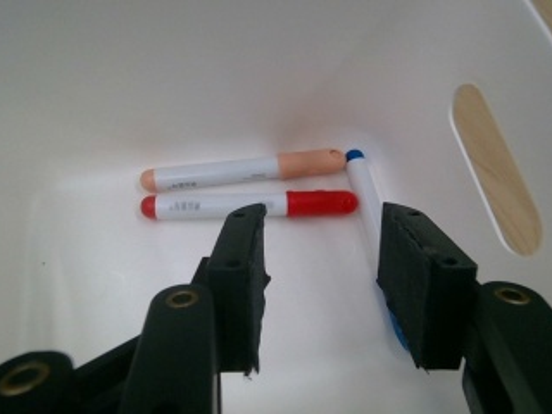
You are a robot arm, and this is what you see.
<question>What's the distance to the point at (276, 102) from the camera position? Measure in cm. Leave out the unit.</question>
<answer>23.2</answer>
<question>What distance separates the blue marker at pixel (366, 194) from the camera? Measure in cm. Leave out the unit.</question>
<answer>24.3</answer>
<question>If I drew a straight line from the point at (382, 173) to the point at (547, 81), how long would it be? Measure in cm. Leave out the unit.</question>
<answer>12.8</answer>
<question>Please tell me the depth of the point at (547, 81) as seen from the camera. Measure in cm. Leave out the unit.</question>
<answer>12.8</answer>
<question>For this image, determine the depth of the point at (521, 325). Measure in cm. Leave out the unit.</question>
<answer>5.9</answer>
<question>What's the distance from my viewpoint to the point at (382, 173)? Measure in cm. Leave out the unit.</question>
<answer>25.2</answer>
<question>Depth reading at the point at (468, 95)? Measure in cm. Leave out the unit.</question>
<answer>16.8</answer>
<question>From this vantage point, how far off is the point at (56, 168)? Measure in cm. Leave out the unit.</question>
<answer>23.4</answer>
